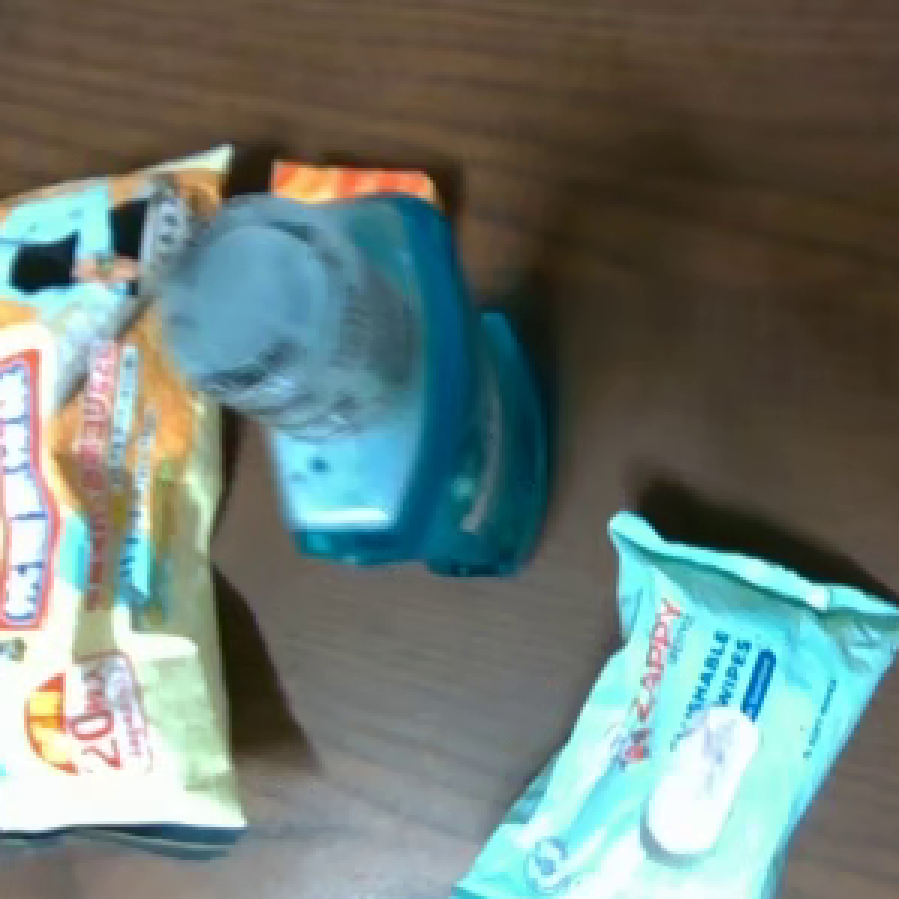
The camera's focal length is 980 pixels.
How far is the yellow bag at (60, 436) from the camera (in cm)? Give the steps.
Physical span: about 19.2 cm
Opposite edges: (55, 188), (70, 828)
Span in the image = sqrt((70 - 55)^2 + (828 - 188)^2) = 640 px
Depth = focal length * physical span / span in the image = 980 * 19.2 / 640 = 29.4 cm
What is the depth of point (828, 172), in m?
0.293
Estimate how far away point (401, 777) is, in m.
0.293
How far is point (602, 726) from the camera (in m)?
0.258
